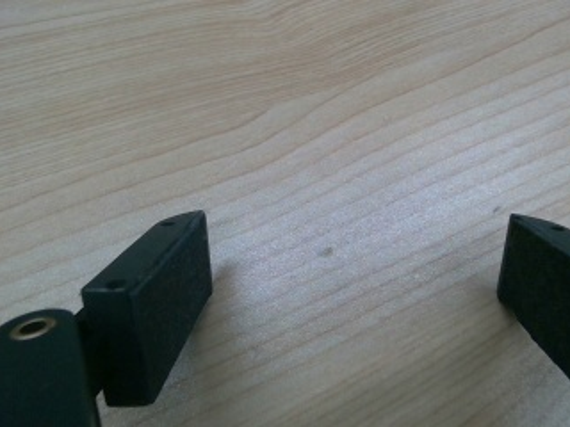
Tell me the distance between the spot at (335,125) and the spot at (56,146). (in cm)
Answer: 10.6 cm
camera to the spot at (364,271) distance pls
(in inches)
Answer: 5.2 in
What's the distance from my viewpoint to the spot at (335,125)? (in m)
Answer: 0.156 m
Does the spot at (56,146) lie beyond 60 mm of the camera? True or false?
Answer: True
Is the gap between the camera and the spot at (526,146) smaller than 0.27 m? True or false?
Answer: True
